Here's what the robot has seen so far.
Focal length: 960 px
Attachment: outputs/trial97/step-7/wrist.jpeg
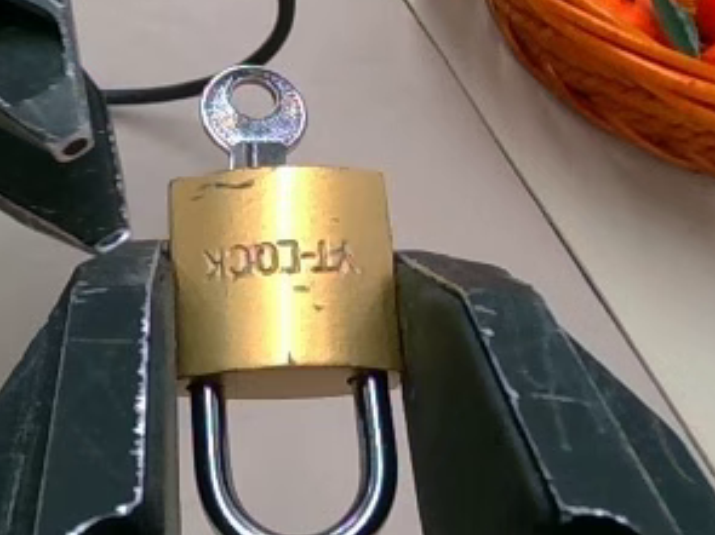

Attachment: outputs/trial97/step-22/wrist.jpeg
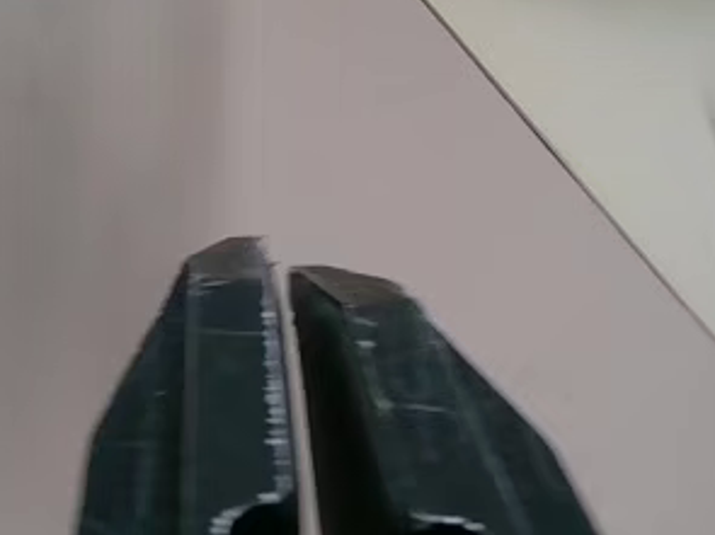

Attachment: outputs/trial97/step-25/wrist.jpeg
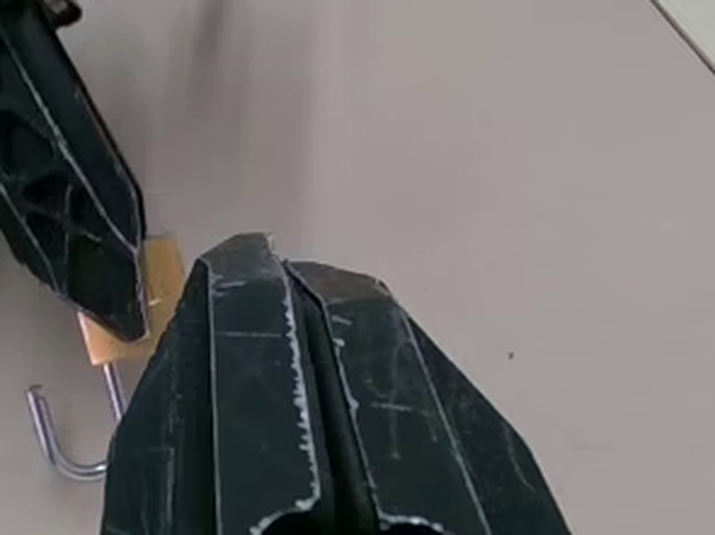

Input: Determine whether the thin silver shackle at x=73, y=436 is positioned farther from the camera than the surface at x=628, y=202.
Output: No.
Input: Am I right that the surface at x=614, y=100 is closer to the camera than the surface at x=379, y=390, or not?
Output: No.
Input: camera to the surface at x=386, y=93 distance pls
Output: 27.8 centimeters.
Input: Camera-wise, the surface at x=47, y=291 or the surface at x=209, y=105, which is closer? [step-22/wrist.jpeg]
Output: The surface at x=47, y=291.
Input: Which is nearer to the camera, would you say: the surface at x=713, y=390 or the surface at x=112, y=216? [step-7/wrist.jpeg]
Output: The surface at x=112, y=216.
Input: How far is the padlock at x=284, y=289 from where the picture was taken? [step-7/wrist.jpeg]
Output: 9.6 centimeters.
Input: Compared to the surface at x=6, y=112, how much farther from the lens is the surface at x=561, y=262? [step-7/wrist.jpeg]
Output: 25.3 centimeters.
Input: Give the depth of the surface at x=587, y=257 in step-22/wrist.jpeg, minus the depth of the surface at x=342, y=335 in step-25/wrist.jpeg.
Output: 22.7 centimeters.
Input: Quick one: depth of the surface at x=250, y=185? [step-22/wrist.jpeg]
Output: 26.7 centimeters.
